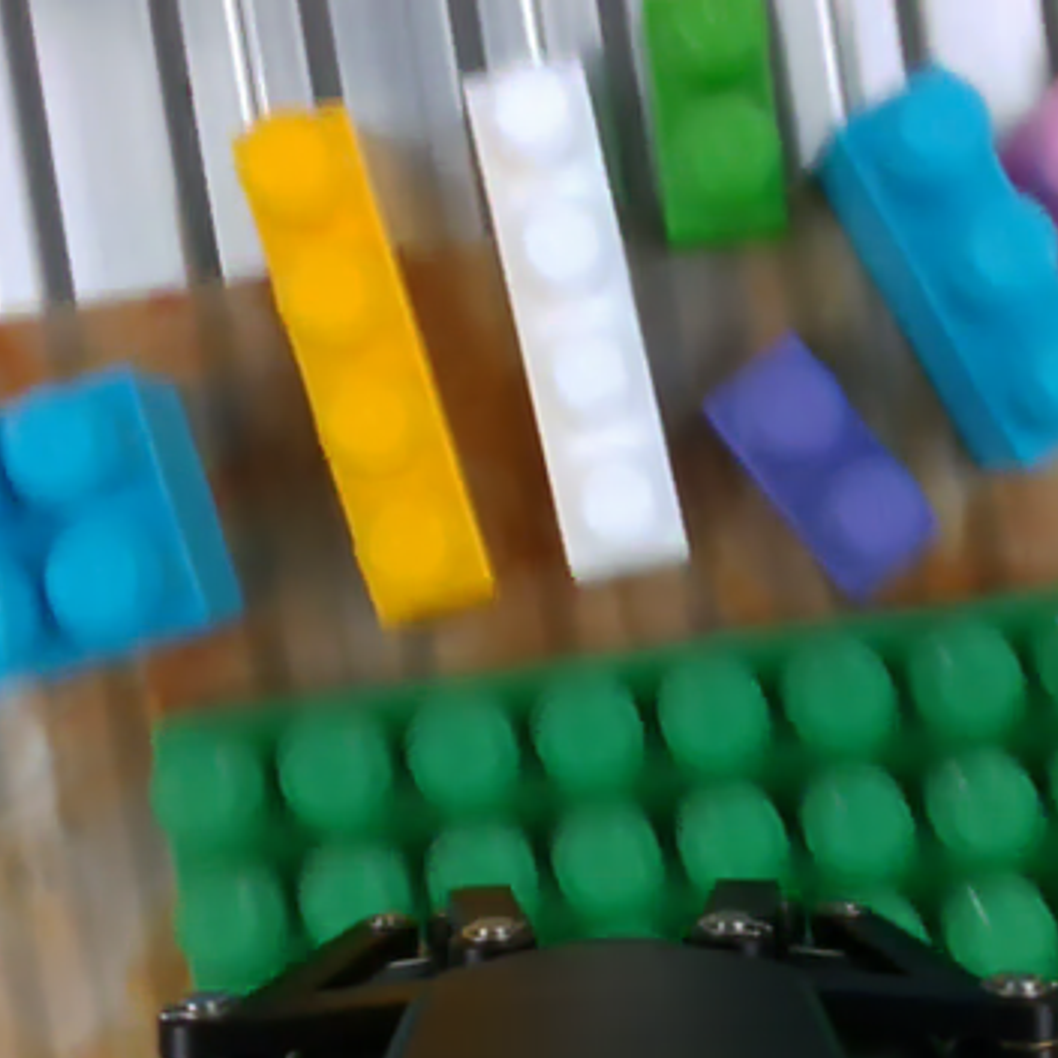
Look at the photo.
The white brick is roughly 2.9 cm across.
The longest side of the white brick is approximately 12.8 cm.
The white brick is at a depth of 33.3 cm.
